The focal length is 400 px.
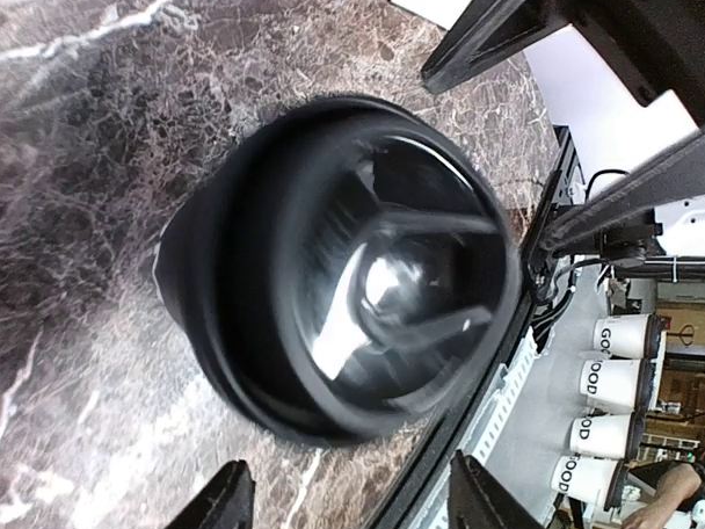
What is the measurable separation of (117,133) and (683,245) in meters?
0.46

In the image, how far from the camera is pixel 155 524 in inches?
5.98

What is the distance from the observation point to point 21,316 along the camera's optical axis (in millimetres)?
119

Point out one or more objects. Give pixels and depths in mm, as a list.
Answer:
- takeout coffee [363,267]: 79 mm

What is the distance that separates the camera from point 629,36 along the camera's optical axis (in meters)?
0.11

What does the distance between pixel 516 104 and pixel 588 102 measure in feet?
0.69

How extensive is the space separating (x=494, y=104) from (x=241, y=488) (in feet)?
1.31

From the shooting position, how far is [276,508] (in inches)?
7.88

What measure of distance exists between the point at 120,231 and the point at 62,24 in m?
0.10

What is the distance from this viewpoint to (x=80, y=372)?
0.14 meters

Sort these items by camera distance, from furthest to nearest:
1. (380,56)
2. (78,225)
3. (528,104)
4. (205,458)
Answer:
(528,104)
(380,56)
(205,458)
(78,225)

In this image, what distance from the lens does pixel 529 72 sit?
451mm

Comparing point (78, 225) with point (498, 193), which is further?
point (498, 193)

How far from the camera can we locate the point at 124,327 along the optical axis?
0.15 metres

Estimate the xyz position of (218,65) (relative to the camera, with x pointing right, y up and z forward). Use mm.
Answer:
(-67, 101, 177)

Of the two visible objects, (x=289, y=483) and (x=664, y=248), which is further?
(x=664, y=248)

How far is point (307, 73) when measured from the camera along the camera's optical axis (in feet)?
0.70

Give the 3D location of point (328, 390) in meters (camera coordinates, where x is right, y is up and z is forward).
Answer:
(-0.004, -0.024, 0.072)
